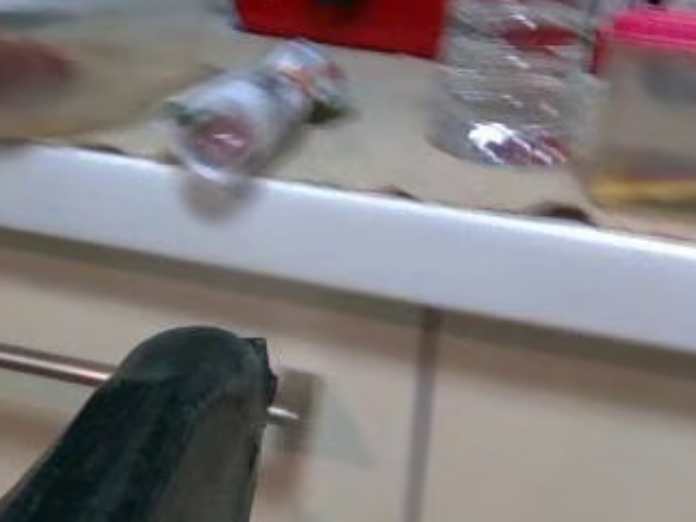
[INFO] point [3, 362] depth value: 34.5 centimeters
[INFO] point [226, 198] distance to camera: 29.9 centimeters
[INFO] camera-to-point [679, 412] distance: 28.2 centimeters
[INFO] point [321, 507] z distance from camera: 34.8 centimeters
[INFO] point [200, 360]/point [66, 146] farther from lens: point [66, 146]
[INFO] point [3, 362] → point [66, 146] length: 9.0 centimeters
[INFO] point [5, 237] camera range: 34.5 centimeters
